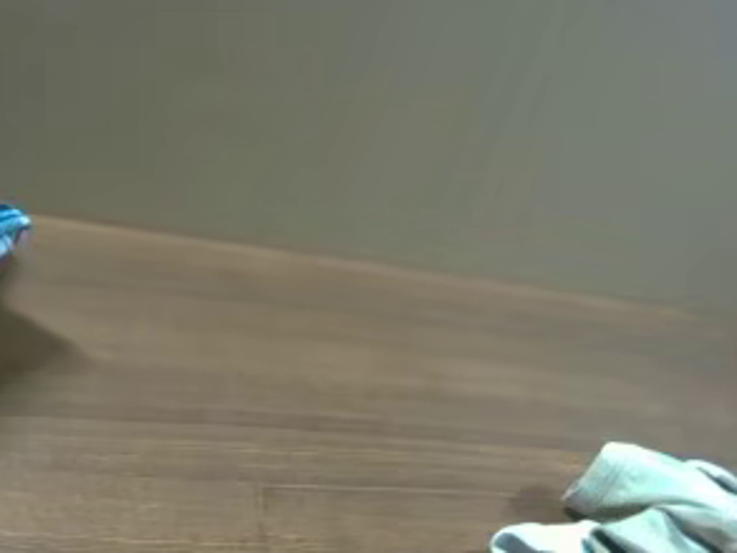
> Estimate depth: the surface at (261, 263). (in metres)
0.603
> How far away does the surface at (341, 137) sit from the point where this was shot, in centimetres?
60.3
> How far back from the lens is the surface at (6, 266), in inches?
19.9
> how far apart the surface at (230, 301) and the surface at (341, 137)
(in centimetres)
15.1
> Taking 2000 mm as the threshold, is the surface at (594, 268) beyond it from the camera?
No.
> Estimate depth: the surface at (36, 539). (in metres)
0.311
